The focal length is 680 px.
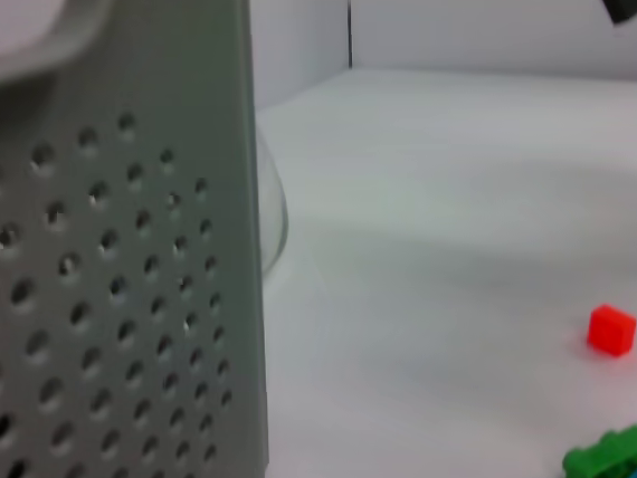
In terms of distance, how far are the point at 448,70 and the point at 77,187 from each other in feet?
2.305

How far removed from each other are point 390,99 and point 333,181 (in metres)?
0.221

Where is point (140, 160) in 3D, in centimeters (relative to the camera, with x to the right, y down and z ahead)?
(-3.5, -1.6, 13.3)

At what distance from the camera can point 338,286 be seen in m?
0.351

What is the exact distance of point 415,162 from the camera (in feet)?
1.680

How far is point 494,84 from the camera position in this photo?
2.323ft

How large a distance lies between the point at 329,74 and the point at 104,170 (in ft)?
2.215

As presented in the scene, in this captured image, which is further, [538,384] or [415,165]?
[415,165]

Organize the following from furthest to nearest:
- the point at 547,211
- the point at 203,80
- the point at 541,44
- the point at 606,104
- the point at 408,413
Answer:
the point at 541,44, the point at 606,104, the point at 547,211, the point at 408,413, the point at 203,80

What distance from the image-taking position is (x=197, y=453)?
171 mm

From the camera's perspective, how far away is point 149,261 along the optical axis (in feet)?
0.464

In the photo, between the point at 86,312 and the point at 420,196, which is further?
the point at 420,196

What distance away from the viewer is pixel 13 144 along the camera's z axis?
10.6 centimetres

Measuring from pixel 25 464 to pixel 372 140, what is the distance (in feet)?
1.548

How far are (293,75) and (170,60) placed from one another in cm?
58.8

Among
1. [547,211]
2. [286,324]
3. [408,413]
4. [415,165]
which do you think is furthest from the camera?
[415,165]

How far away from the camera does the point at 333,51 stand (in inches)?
30.59

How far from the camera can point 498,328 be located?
310 mm

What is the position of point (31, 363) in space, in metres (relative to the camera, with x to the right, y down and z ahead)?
(-0.049, 0.021, 0.117)

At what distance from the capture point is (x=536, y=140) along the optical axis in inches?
21.37

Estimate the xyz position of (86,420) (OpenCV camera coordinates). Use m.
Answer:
(-0.045, 0.035, 0.131)

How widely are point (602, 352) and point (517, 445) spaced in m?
0.072

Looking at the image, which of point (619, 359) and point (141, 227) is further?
point (619, 359)
